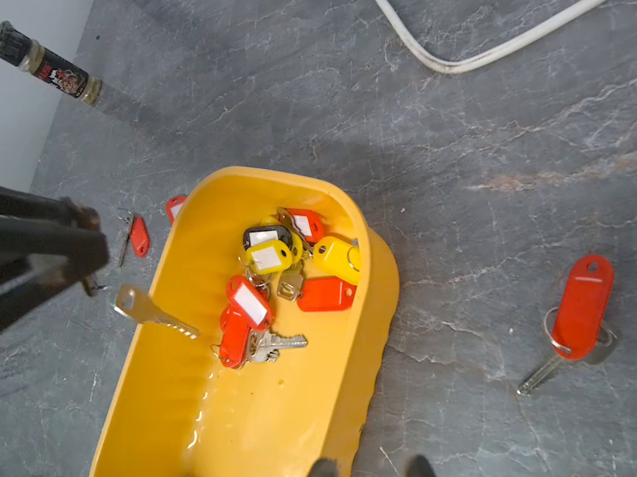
Q1. If a laser pointer held at the red-tagged key at pixel (246, 299) put its dot on the red tag at pixel (587, 291), in which direction across the image was it shining, left or right?
[1] right
[2] left
A1. 1

Q2. Turn this photo 90° to the right: does the red-tagged key at pixel (246, 299) end up below or above the red tag at pixel (587, 291)?
[1] above
[2] below
A2. 1

